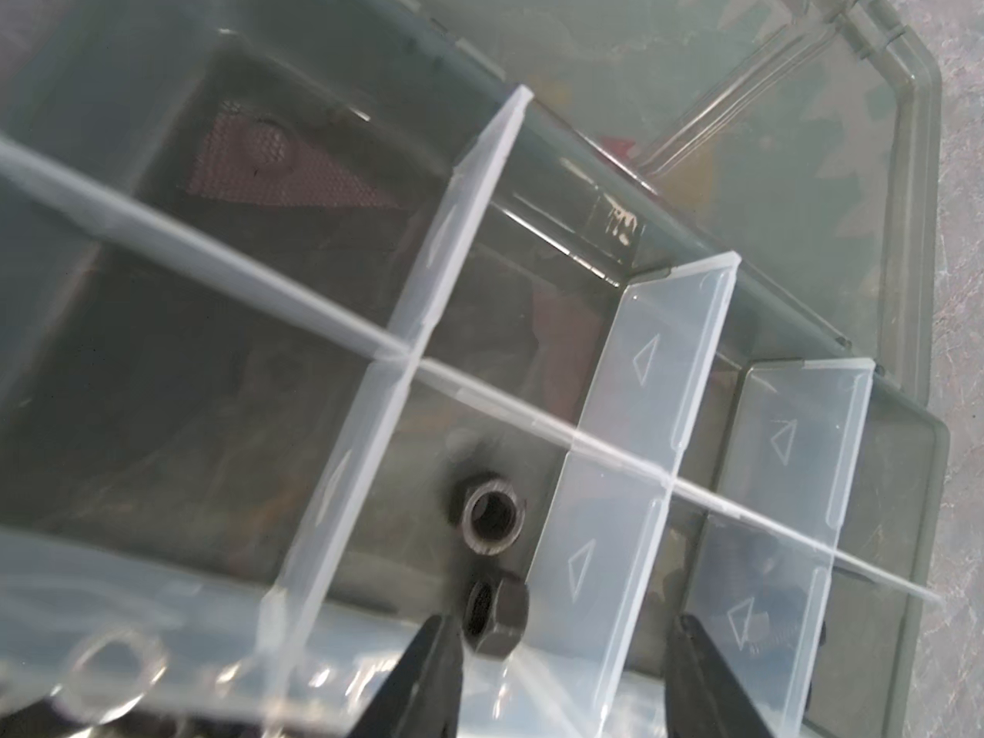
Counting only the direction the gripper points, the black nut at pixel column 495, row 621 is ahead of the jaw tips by 4 centimeters.
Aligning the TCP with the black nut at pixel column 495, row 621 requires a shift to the left.
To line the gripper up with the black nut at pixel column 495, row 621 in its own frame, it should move 2 centimeters left and 4 centimeters down.
